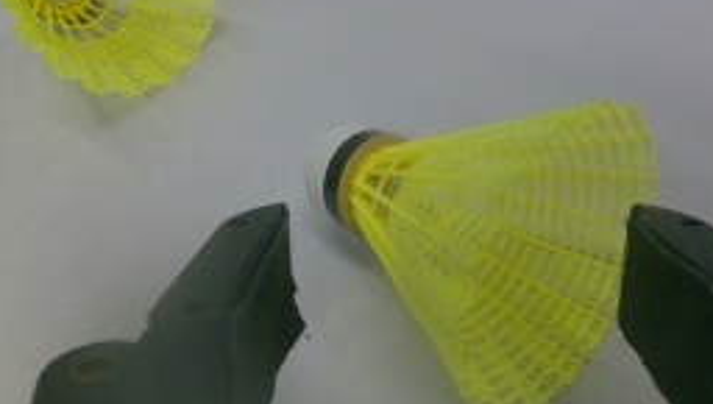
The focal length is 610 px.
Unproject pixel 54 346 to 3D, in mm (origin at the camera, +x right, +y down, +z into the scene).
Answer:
(-81, 39, 168)

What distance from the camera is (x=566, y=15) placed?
191 mm

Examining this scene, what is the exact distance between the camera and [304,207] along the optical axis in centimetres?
17.4

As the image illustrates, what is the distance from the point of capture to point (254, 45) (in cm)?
21.6

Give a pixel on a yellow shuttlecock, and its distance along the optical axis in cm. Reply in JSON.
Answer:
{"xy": [497, 243], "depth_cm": 15.0}

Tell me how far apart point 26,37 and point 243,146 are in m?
0.069

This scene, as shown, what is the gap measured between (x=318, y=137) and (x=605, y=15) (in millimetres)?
99

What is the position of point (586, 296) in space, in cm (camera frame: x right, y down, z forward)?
(5.5, 2.3, 14.0)

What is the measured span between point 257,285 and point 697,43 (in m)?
0.158

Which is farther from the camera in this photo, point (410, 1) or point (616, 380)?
point (410, 1)

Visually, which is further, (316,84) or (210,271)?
(316,84)

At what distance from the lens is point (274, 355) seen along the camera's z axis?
3.45 inches

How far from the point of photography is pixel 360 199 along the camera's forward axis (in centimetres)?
14.0

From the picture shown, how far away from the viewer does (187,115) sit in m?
0.204

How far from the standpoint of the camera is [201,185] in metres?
0.187

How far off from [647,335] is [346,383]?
7.6 centimetres

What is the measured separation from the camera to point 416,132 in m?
0.179

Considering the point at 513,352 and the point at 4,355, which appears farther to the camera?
the point at 4,355
